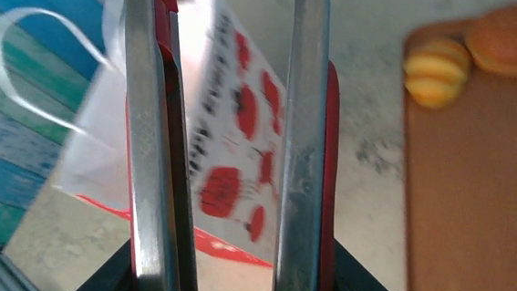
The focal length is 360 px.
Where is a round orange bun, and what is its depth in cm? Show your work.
Position in the image: (491, 36)
Opposite edges: (491, 12), (491, 72)
Size in the image = 72 - 12 = 60 px
Actual size ≈ 7.3 cm
Depth = focal length × actual size / size in the image = 360 × 7.3 / 60 = 43.8 cm
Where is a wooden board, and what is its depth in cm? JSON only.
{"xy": [460, 147], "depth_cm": 40.8}
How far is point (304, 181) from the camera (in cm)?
6.9
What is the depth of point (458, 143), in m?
0.410
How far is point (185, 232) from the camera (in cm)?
7.7
